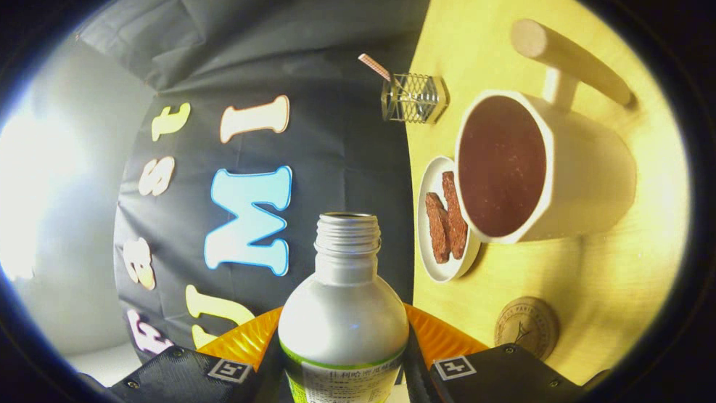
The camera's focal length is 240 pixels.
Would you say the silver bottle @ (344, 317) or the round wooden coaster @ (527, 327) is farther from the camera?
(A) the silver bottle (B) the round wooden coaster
(B) the round wooden coaster
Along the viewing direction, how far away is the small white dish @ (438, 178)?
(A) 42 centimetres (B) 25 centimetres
(A) 42 centimetres
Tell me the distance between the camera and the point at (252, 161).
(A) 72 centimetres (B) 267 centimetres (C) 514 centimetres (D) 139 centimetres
(A) 72 centimetres
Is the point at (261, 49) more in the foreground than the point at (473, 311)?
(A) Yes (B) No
(B) No
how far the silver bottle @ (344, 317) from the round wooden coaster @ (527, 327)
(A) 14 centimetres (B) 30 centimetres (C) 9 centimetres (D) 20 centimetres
(D) 20 centimetres
